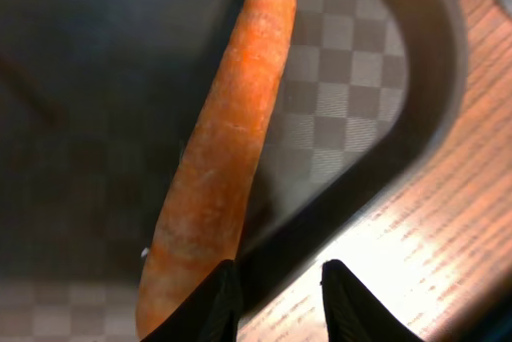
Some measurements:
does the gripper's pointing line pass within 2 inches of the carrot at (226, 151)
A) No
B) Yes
B)
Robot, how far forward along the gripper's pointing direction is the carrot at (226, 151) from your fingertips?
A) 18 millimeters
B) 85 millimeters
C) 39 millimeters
A)
